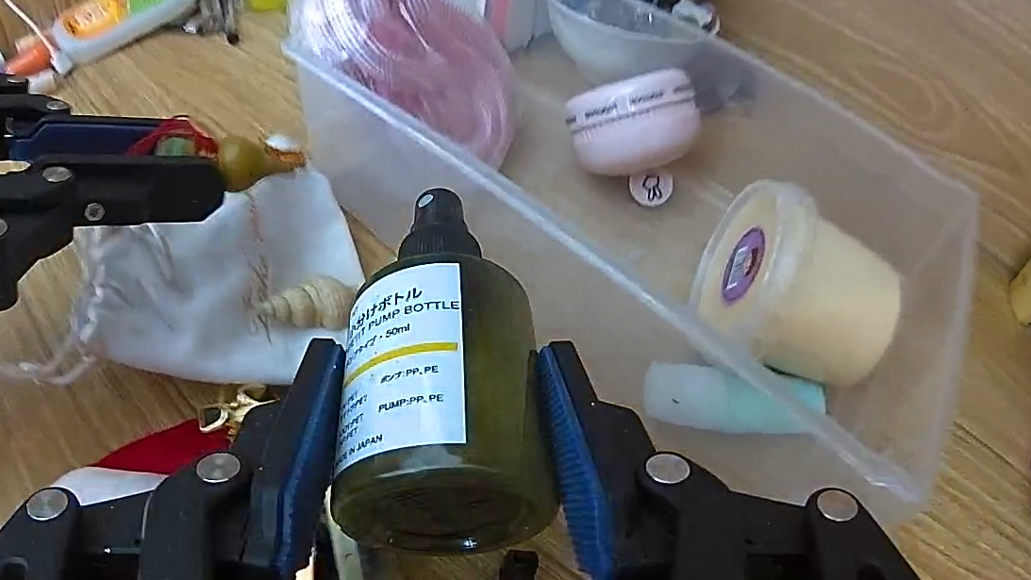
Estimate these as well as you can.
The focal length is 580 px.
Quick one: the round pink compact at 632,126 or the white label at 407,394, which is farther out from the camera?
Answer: I'd go with the round pink compact.
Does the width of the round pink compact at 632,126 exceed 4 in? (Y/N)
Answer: N
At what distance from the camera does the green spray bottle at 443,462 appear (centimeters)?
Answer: The green spray bottle at 443,462 sits about 8.3 cm away.
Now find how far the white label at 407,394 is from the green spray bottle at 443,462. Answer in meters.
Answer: Close to 0.014 m.
